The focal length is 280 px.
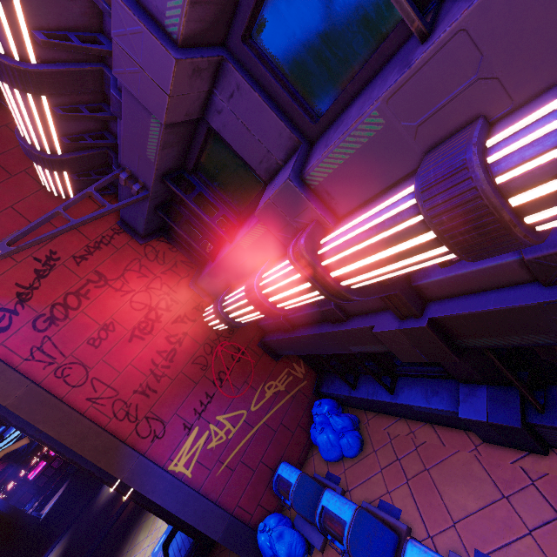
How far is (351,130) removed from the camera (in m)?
2.40

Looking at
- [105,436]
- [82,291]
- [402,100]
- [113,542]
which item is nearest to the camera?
[402,100]

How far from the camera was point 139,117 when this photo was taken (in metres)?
3.73

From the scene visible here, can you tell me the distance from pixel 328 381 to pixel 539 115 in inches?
298

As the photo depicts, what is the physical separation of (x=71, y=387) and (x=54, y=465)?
5538 centimetres

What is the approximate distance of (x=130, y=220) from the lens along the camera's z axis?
6.46 m

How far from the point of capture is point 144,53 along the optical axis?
2.79 m

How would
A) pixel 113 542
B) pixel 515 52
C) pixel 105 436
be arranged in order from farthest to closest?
pixel 113 542
pixel 105 436
pixel 515 52

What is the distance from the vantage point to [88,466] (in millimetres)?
7000

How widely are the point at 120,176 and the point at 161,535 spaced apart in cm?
1249

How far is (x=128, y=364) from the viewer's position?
20.2 ft

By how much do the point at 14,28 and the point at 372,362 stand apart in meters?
7.97

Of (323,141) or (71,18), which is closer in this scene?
(323,141)

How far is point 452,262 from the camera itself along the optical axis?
2537 mm

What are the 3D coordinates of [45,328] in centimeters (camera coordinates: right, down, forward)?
(-470, 101, 562)

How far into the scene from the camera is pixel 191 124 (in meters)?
3.92

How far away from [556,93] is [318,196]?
1.90 metres

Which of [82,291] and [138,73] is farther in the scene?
[82,291]

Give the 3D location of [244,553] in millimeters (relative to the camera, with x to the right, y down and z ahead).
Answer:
(-762, 6085, 6172)

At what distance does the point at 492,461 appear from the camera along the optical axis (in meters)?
4.53

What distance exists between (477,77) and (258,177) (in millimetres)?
3065

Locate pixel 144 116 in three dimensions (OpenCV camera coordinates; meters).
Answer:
(-1.75, -2.13, 3.65)

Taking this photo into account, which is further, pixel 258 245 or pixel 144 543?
pixel 144 543
